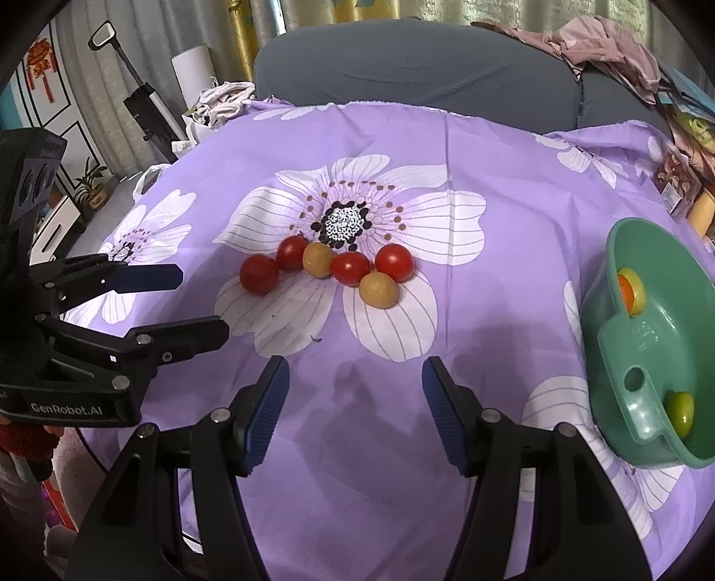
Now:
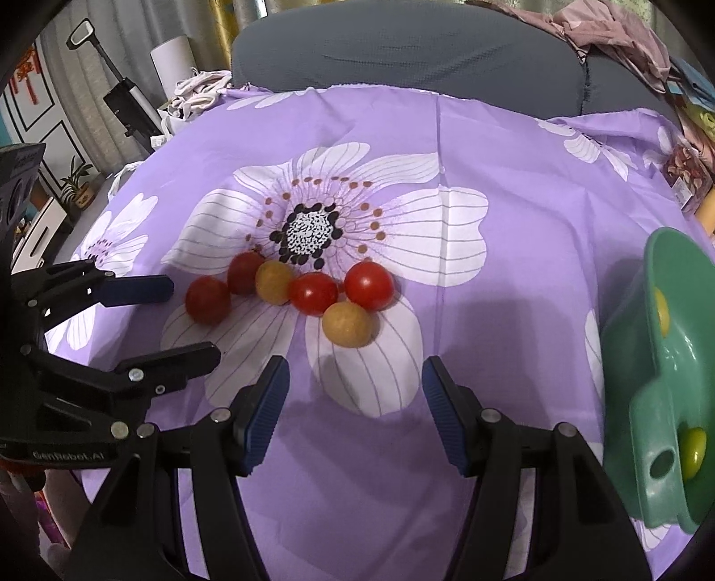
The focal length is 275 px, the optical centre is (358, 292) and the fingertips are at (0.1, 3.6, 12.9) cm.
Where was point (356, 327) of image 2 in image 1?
[387, 289]
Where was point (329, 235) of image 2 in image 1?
[360, 226]
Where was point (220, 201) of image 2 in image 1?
[265, 197]
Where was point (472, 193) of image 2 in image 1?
[473, 195]
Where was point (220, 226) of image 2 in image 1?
[267, 217]
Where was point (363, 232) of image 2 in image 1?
[388, 224]
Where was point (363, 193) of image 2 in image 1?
[388, 194]
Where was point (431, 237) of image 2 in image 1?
[441, 228]
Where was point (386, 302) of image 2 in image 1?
[407, 276]
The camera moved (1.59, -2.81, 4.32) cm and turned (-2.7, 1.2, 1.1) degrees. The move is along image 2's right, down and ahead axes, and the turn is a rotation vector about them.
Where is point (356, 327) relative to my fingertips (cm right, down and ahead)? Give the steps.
Same point in image 1: (387, 289)
Lens distortion: small
Without the rotation = (387, 289) rotated by (2.7, -1.2, -1.1) degrees = (381, 276)
Parallax in y = 276 - 327 = -51 px
Pixels from centre = 276 - 292 = -16 px
Depth = (focal length * move down - pixels from centre * move ahead) / parallax = (275 * (-2.81) - (-16) * 4.32) / (-51) = (-772.75 - (-69.12)) / (-51) = -703.63 / (-51) = 13.8 cm
Right of the camera = (x - centre x) * depth / focal length = (356 - 358) * 13.8 / 275 = -0.1 cm
Down from the camera = (y - centre y) * depth / focal length = (327 - 292) * 13.8 / 275 = 1.8 cm
Offset = (right, down, depth) - fingertips = (-0.1, 1.8, 13.8) - (0.1, 3.6, 12.9) = (-0.2, -1.8, 0.9) cm
Between the fingers? maybe
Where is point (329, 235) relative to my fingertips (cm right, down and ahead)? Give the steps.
Same point in image 1: (360, 226)
Lens distortion: small
Without the rotation = (360, 226) rotated by (2.7, -1.2, -1.1) degrees = (353, 212)
Parallax in x = 353 - 329 = 24 px
Pixels from centre = 353 - 358 = -5 px
Depth = (focal length * move right - pixels from centre * move ahead) / parallax = (275 * 1.59 - (-5) * 4.32) / 24 = (437.25 - (-21.6)) / 24 = 458.85 / 24 = 19.1 cm
Right of the camera ≈ -2.1 cm
Down from the camera ≈ -4.1 cm
Offset = (right, down, depth) - fingertips = (-2.1, -4.1, 19.1) - (0.1, 3.6, 12.9) = (-2.2, -7.7, 6.2) cm
Between the fingers? no
